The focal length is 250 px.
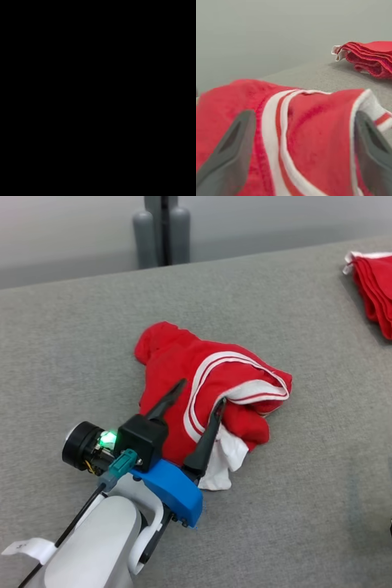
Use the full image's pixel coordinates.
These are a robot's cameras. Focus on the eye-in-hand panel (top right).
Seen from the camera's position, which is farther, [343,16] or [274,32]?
[343,16]

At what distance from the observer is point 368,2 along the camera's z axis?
0.85m

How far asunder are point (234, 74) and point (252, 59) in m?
0.06

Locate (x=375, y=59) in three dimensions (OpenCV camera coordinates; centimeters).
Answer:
(12.4, -5.8, 37.2)

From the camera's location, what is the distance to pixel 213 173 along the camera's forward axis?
0.246ft

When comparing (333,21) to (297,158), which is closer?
(297,158)

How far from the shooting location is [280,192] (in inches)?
4.73

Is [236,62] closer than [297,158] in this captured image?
No

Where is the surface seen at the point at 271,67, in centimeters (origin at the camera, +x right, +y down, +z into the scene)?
(-6.4, -8.8, 73.6)

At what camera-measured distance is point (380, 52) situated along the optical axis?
37.0 cm

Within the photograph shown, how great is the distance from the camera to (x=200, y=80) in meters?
0.63

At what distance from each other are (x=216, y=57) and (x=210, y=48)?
0.093 feet

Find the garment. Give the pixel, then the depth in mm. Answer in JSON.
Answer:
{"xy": [312, 149], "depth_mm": 119}

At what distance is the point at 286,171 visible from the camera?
11.8cm

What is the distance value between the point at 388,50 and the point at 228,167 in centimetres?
34.1

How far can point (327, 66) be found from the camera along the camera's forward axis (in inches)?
16.69

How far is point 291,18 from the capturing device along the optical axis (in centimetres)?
69.5

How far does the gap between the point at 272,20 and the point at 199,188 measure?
0.64 metres
